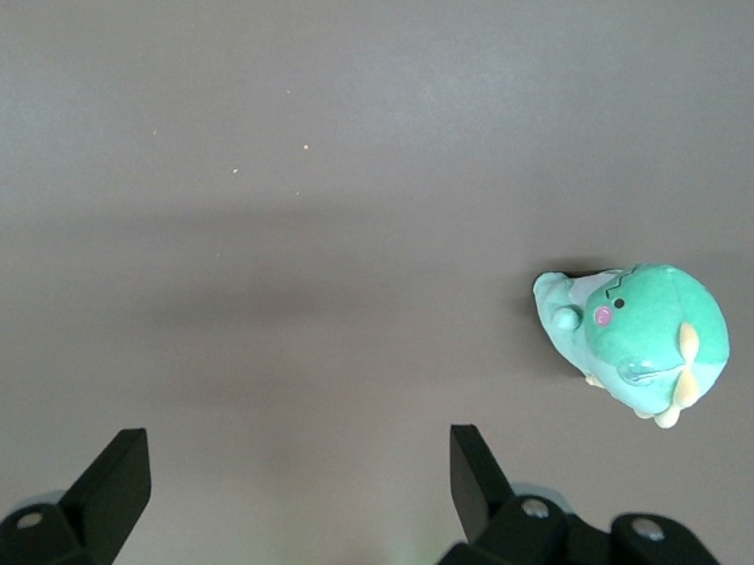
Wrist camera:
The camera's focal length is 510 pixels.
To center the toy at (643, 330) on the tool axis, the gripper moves 25.5 centimeters to the right and 3.0 centimeters down.
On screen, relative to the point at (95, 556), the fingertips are higher.
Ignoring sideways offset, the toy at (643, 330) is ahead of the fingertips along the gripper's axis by 22.9 centimeters.
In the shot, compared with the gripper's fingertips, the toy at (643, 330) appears higher.
